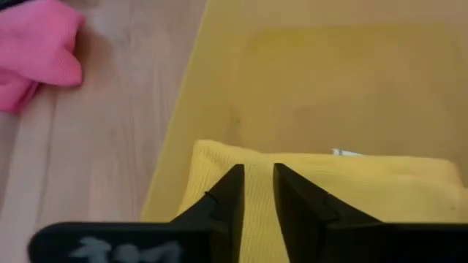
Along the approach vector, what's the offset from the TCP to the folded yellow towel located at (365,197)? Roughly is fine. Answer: 2 centimetres.
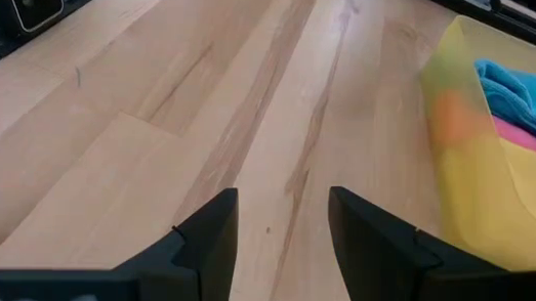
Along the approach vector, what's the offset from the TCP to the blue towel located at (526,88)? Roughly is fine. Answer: 24 centimetres.
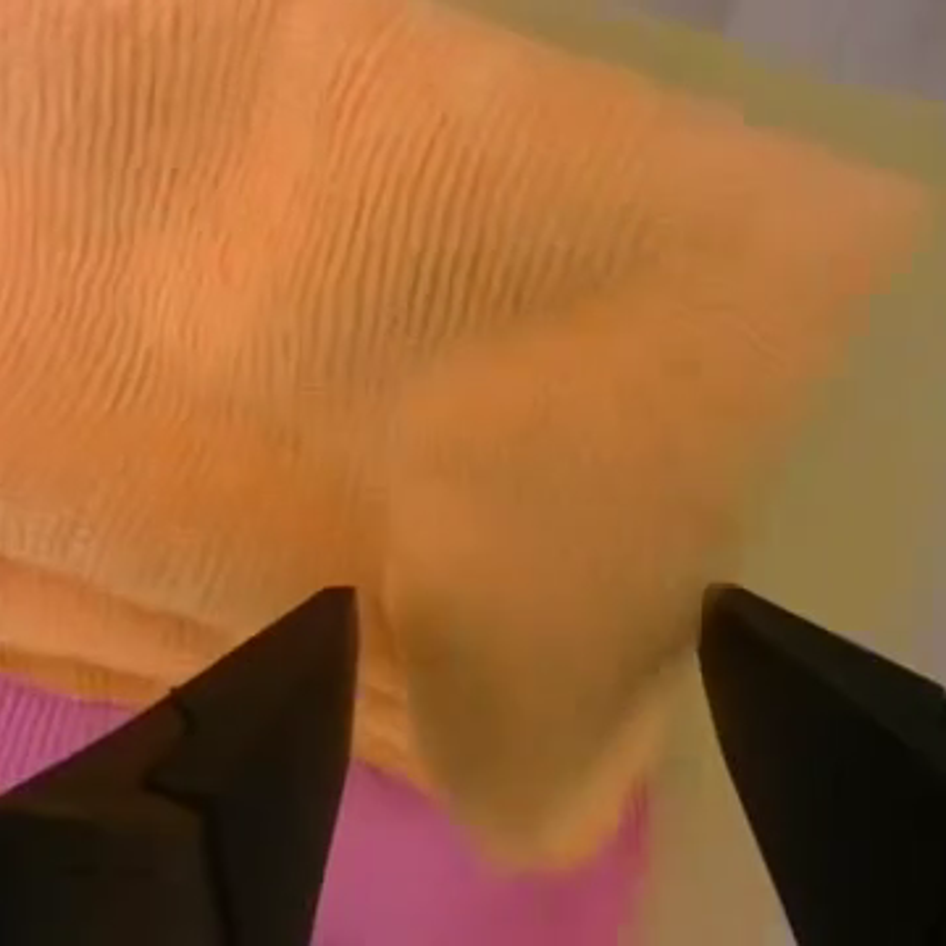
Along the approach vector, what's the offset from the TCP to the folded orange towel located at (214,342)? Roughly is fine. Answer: 3 centimetres.
